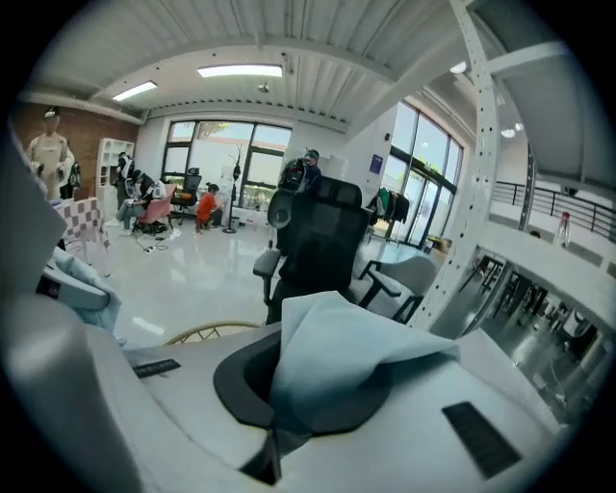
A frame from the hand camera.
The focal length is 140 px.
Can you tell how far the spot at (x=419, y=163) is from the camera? The depth is 328 cm.
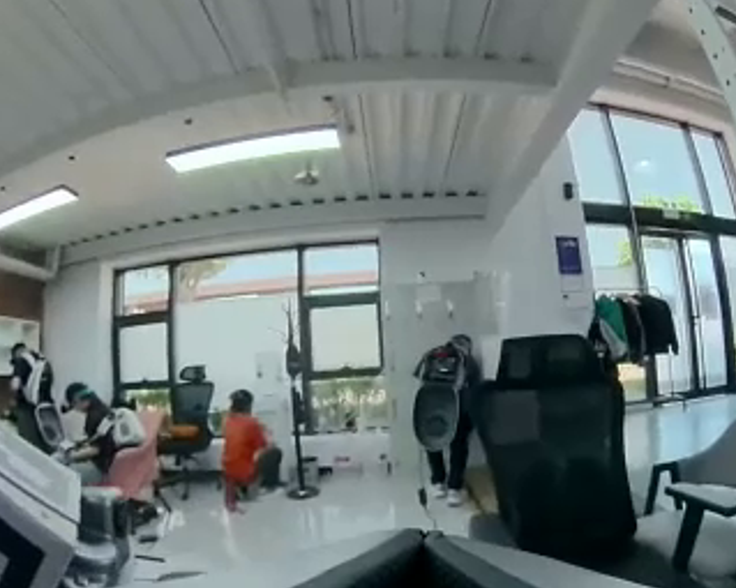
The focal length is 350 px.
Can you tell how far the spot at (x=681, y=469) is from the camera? The depth is 85 cm.
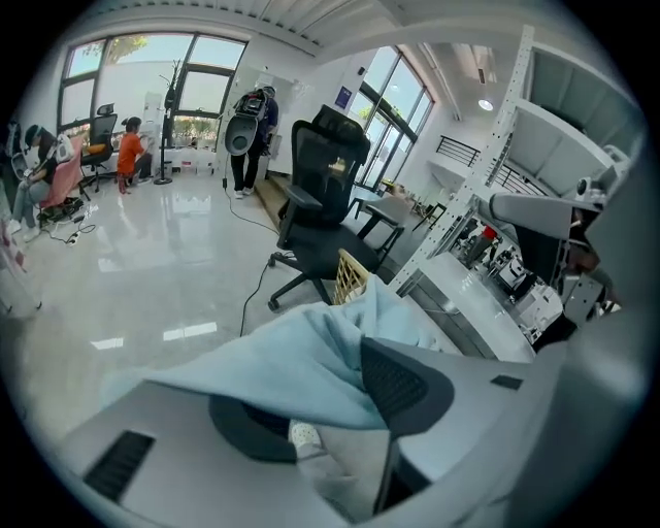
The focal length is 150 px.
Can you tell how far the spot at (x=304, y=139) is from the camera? The depth is 71 cm.
